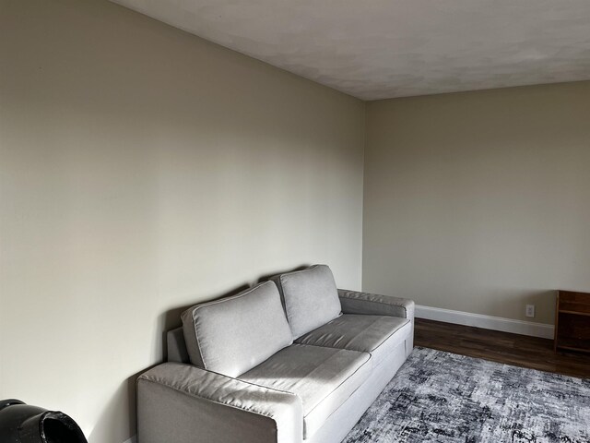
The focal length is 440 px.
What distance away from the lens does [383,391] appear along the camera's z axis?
10.6ft

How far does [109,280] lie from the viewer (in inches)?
92.1

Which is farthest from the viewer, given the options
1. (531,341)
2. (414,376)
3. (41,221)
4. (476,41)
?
(531,341)

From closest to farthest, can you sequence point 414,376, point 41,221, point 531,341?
point 41,221, point 414,376, point 531,341

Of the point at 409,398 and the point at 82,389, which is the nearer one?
the point at 82,389

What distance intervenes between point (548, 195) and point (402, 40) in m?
2.38

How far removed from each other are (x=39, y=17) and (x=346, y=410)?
8.44ft

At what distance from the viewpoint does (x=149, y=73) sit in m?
2.51

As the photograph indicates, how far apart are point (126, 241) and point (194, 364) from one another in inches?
31.2

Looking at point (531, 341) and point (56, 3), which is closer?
point (56, 3)

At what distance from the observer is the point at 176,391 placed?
7.45ft

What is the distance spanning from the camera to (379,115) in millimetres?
5039

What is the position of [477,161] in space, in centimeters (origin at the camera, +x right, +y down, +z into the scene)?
(187, -62, 454)

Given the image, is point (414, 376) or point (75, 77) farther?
point (414, 376)

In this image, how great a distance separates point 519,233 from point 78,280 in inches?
156

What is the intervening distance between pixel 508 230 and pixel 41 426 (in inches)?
170

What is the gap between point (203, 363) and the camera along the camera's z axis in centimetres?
247

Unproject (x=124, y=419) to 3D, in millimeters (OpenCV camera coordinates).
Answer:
(-953, 1108, 2475)

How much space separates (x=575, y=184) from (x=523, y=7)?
95.0 inches

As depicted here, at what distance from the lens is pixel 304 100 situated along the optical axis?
4004 mm

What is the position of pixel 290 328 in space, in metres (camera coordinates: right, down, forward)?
(-0.03, 0.78, 3.23)

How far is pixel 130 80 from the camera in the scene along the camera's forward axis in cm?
240

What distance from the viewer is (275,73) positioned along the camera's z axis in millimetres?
3594
